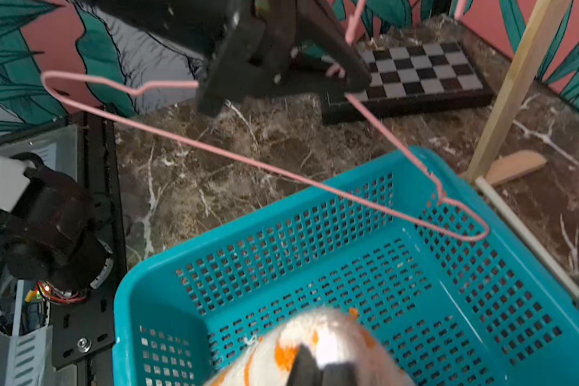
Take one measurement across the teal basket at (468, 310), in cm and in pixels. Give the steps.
True size ≈ 38.6 cm
Opposite edges: (114, 305), (574, 305)
Size in pixels = 574 - 114 = 460 px
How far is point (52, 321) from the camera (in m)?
0.401
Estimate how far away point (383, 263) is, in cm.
42.7
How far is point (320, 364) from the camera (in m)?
0.083
